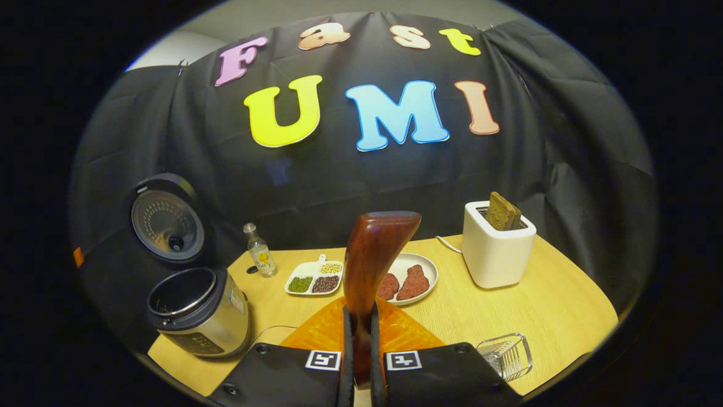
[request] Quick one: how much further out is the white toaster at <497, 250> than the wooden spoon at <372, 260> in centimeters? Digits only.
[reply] 22.8
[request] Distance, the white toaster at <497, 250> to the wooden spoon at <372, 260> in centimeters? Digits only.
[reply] 35.5
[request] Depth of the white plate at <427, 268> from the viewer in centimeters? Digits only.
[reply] 46.7
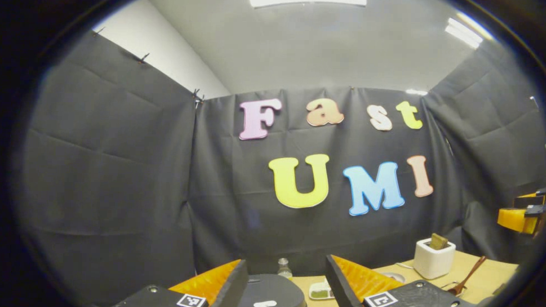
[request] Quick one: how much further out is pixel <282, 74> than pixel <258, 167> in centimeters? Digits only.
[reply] 198.7
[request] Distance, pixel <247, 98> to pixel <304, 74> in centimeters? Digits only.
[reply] 213.2
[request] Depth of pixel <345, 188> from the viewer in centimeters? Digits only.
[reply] 92.5
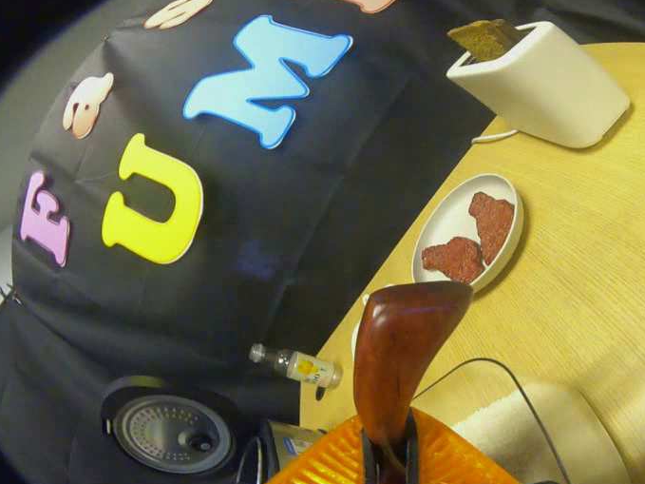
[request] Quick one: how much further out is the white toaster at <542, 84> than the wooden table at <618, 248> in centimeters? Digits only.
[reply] 2.7
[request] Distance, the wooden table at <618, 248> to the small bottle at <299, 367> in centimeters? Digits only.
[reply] 55.2
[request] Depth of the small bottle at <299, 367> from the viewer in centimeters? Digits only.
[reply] 54.0
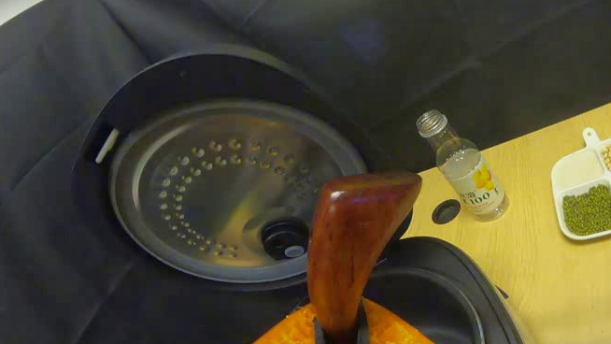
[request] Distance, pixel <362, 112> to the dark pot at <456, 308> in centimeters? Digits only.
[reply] 51.1
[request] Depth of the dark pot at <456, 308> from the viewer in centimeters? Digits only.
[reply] 16.6
